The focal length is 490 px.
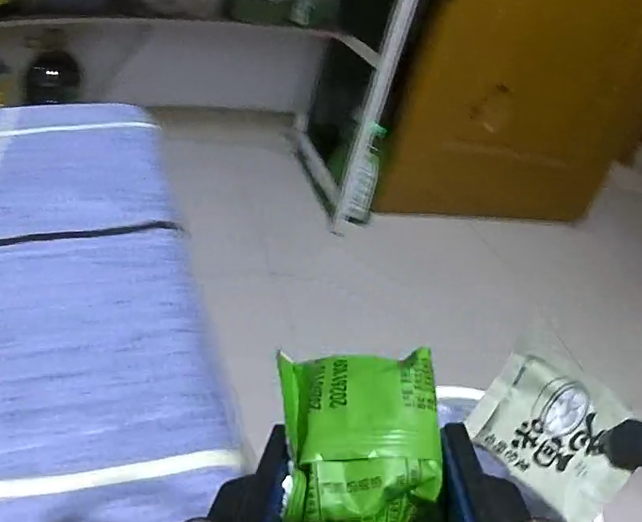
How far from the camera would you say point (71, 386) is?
7.34 inches

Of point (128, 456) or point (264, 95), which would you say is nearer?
point (128, 456)

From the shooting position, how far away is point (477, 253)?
117.2 cm

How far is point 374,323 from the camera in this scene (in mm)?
890

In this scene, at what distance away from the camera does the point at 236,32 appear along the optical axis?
3.851ft

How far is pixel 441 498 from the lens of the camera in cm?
9.3

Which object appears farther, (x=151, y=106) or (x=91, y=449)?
(x=151, y=106)

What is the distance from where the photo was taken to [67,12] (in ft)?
2.828

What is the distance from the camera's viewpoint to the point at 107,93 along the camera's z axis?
116.0cm

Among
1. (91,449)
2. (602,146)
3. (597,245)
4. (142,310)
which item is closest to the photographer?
(91,449)

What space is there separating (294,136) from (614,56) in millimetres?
937

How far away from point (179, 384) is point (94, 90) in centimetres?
119.1

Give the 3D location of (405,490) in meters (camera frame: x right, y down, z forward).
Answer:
(0.016, 0.046, 0.089)

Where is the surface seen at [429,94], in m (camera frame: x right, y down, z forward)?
(0.234, -0.373, 1.029)

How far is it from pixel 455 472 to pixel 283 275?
860 millimetres

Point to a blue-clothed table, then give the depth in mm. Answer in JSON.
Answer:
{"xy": [53, 321], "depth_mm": 212}

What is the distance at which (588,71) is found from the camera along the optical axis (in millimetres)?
1094

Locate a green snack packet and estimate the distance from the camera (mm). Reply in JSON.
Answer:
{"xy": [361, 472], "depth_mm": 90}

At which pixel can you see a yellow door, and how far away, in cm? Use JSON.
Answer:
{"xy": [548, 41], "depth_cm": 101.1}

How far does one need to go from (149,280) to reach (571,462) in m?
0.220
